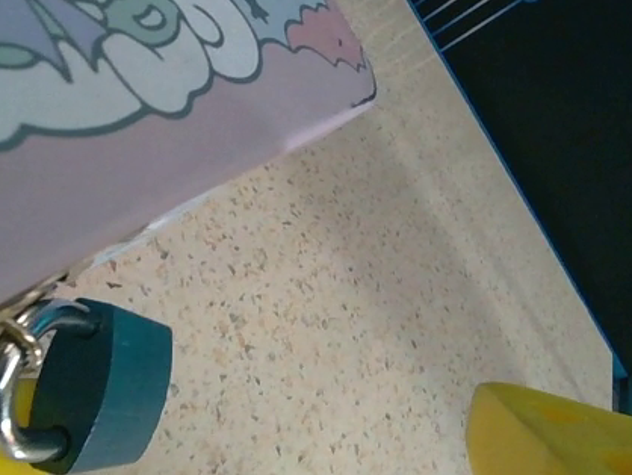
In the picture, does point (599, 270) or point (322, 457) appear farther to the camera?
point (599, 270)

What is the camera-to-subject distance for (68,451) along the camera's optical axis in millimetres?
80

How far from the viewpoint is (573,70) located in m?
0.572

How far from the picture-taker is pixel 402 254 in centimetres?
28.7

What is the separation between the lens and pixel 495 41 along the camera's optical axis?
59.5 centimetres

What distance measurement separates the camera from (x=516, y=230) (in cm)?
47.9

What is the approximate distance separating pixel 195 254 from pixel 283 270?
4.0 centimetres

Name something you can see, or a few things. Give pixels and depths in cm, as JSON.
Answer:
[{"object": "speckled worktop", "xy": [342, 333], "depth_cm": 21.4}, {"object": "padlock", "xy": [103, 381], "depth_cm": 8.1}]

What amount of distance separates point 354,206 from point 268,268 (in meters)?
0.083

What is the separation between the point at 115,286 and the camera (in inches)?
5.52

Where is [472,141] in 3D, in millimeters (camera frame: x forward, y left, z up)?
(504, -130, 81)

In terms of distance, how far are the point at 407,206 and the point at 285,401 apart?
168 millimetres

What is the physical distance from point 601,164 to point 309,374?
489 millimetres

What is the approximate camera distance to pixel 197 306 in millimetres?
160

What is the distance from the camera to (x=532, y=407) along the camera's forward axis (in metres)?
0.084

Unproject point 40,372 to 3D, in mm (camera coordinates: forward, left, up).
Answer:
(86, 41, -20)

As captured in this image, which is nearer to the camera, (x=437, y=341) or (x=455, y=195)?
(x=437, y=341)

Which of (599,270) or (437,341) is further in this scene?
(599,270)
